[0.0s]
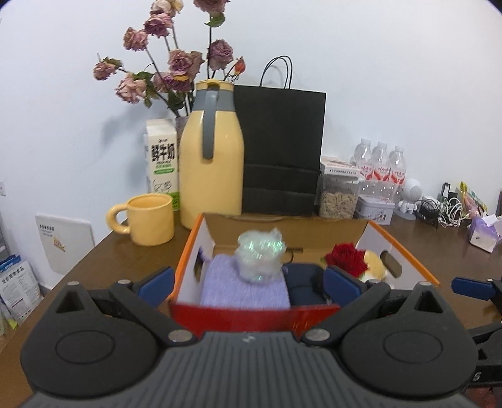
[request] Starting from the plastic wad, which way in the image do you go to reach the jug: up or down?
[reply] up
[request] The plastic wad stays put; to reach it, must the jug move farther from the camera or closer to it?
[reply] closer
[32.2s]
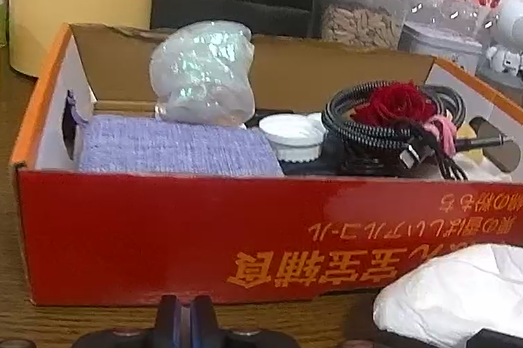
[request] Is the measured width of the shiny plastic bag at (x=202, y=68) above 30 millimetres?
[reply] yes
